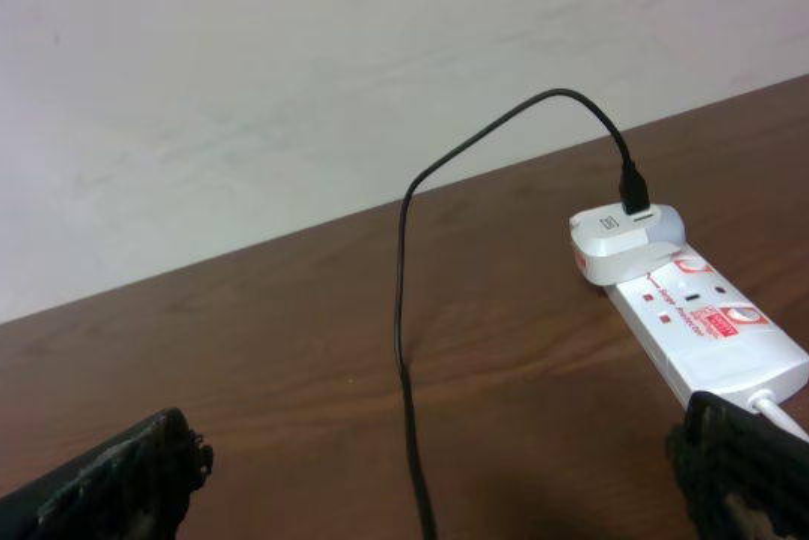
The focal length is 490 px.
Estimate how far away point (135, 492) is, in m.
0.078
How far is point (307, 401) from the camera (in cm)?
35.7
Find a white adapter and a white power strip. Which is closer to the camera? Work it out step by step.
White adapter: at (626, 245), depth ≈ 31.2 cm
White power strip: at (719, 350), depth ≈ 25.6 cm
Comparison: 25.6 < 31.2
Closer: white power strip
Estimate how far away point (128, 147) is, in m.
0.563
